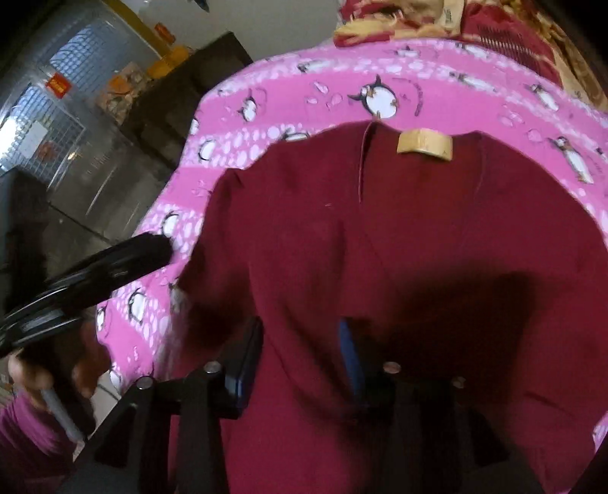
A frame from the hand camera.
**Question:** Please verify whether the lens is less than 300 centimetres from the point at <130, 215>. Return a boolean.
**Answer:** true

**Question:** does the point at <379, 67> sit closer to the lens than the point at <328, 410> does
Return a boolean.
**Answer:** false

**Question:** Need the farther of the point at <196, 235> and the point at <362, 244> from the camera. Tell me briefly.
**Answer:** The point at <196, 235>.

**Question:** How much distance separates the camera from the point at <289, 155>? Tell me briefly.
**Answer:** Estimated at 22.5 centimetres.

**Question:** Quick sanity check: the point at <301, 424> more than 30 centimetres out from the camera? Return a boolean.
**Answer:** false

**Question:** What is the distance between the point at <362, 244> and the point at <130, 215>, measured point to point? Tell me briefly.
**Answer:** Approximately 238.0 centimetres.

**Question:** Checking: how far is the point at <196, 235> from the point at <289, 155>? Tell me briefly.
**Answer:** approx 16.0 centimetres

